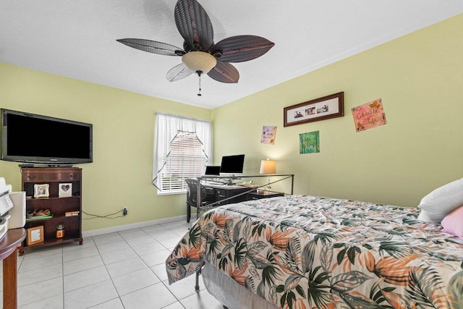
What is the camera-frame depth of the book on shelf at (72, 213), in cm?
281.1
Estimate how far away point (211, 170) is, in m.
4.023
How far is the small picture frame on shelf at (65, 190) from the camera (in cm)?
279.7
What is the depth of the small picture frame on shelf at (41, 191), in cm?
263.3
